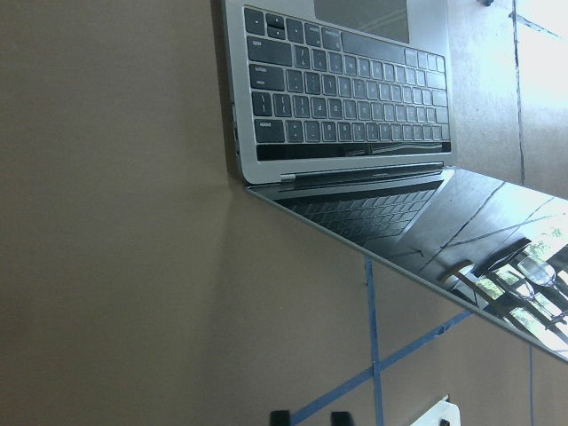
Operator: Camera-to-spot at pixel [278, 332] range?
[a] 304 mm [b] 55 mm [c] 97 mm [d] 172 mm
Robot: [a] 304 mm
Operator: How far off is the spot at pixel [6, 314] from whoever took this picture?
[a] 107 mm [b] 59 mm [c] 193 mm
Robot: [c] 193 mm
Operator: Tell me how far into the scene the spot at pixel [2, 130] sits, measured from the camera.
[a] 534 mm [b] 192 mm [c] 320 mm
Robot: [b] 192 mm
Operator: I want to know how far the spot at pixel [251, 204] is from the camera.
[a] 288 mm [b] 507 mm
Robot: [a] 288 mm
